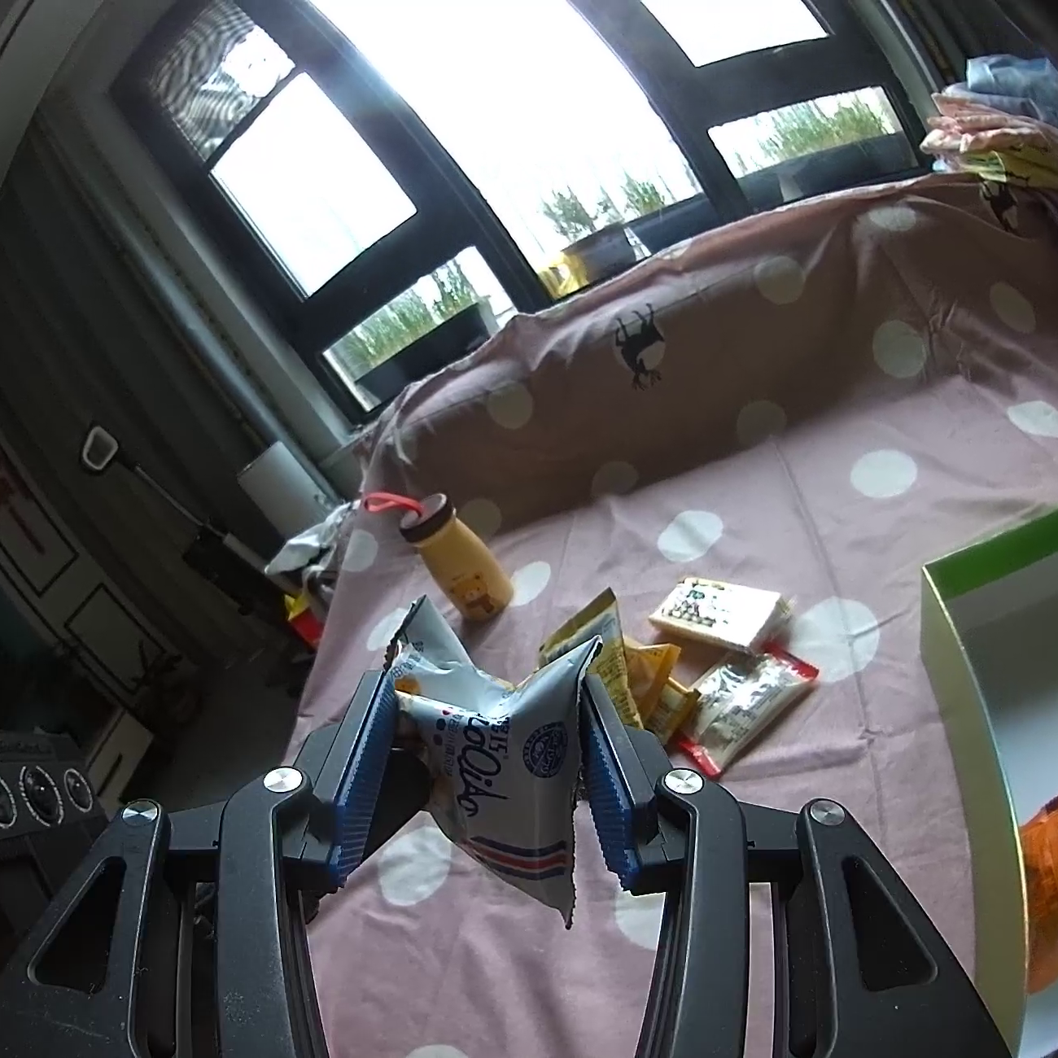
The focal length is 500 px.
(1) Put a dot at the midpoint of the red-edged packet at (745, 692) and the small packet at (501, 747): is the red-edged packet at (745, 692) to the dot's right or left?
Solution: Right
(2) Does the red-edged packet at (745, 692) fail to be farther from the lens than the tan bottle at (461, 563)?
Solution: Yes
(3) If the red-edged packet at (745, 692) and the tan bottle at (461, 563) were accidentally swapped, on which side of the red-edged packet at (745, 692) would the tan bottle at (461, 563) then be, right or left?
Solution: Right
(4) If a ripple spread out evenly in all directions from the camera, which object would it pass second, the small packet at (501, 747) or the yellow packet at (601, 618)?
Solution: The yellow packet
